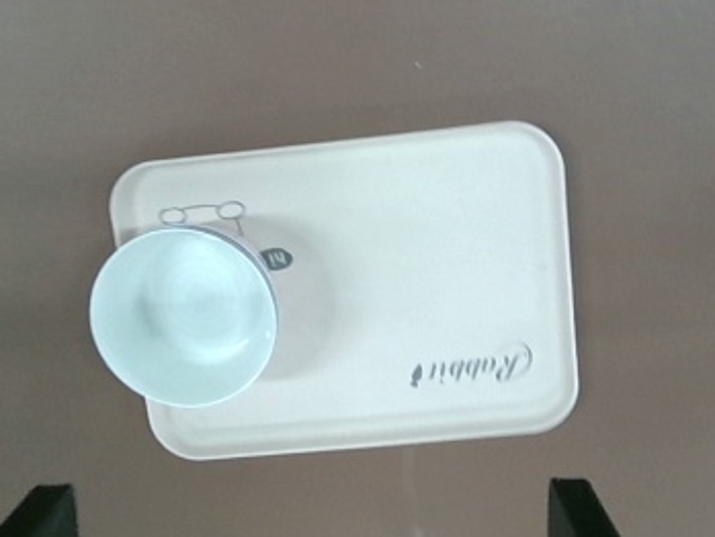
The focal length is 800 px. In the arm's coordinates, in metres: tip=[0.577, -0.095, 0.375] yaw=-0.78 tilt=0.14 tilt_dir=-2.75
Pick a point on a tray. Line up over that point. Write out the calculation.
Tray: pixel (461, 226)
Going straight down, the gripper lands at: (382, 165)
Offset right in the image ≈ 0.053 m
Offset up in the image ≈ -0.042 m
Image right, in the arm's axes = (cos(yaw), sin(yaw)) = (cos(-0.78), sin(-0.78)) = (0.711, -0.703)
Image up, in the arm's axes = (-sin(yaw), cos(yaw)) = (0.703, 0.711)
Move = offset right × image right + offset up × image up = 0.053 × (0.711, -0.703) + (-0.042) × (0.703, 0.711) = (0.008, -0.067) m
New position = tip + move = (0.577, -0.095) + (0.008, -0.067) = (0.585, -0.162) m
Length of the move = √(0.008² + (-0.067)²) = 0.067 m
Lined up before moving (within 0.02 m)? 0.067 ≥ 0.02, so no
